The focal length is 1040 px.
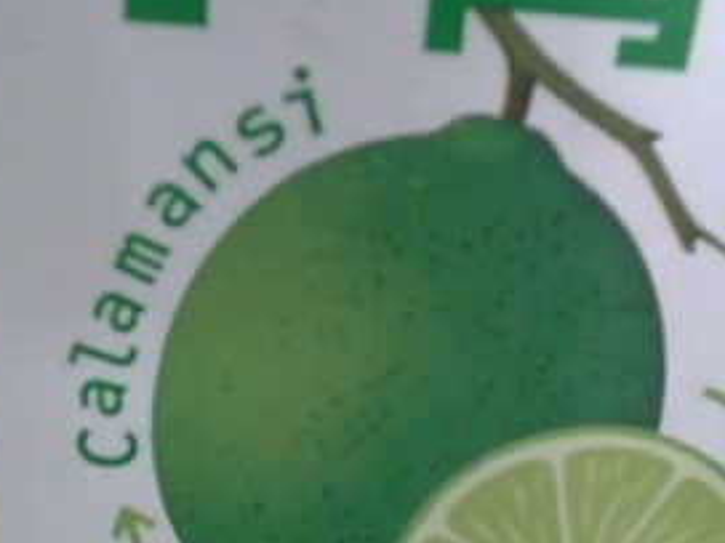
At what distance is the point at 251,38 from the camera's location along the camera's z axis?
48mm

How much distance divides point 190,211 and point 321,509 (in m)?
0.02

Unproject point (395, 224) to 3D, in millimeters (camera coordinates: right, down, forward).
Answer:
(2, -2, 50)

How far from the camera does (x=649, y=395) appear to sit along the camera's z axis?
0.172 feet

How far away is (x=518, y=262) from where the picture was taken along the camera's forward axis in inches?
1.99

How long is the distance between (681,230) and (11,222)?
0.03 meters

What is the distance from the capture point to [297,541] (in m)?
0.05

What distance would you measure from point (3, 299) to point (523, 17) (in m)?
0.03

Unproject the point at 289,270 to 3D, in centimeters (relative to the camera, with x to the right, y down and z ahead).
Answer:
(-0.4, 0.0, 5.1)

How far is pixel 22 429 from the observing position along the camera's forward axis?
5.3 centimetres

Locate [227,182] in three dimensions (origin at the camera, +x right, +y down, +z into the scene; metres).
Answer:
(-0.006, -0.004, 0.050)

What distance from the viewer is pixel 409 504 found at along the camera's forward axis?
0.05m

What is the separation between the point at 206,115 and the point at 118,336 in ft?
0.04

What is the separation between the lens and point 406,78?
4.8cm

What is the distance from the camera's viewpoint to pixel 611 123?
4.9 centimetres

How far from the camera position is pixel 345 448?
0.174ft

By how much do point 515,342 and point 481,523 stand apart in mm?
10
